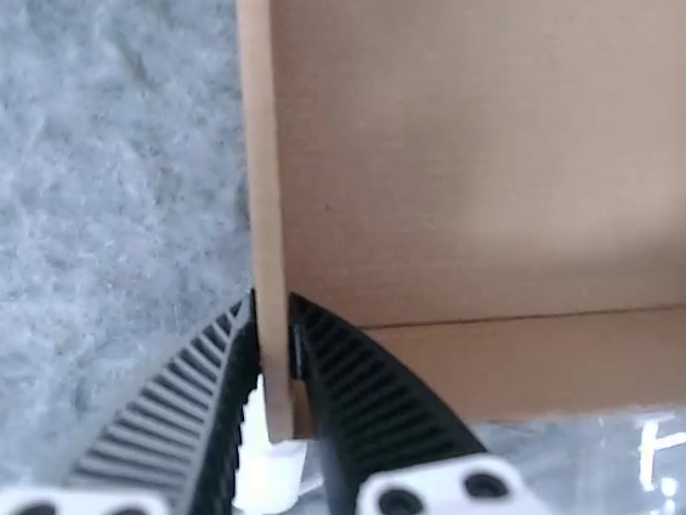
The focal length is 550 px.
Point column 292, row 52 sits 5 inches from the camera.
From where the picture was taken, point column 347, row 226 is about 6 inches away.
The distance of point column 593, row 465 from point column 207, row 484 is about 5 inches.
